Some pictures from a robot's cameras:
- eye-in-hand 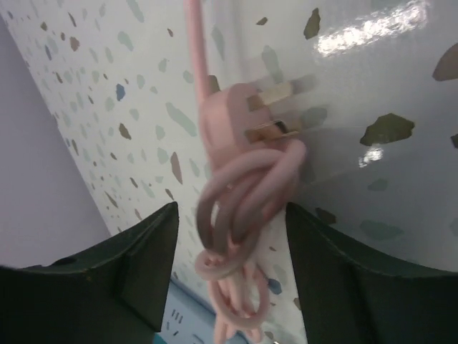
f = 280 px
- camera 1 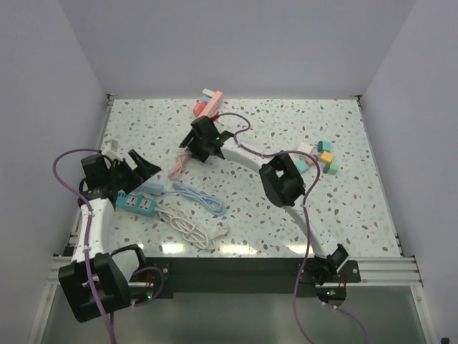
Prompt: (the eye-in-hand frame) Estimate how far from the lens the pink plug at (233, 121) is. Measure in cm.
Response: 11.1

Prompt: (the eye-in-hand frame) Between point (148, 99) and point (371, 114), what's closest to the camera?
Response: point (371, 114)

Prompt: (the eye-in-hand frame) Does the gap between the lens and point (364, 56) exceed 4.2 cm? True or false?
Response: True

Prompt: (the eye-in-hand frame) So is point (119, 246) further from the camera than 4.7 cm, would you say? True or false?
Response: True

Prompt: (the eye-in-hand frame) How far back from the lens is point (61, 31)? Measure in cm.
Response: 25.3

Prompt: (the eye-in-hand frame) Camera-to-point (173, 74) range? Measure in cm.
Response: 17.0

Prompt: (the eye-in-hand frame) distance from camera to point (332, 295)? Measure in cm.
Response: 8.2

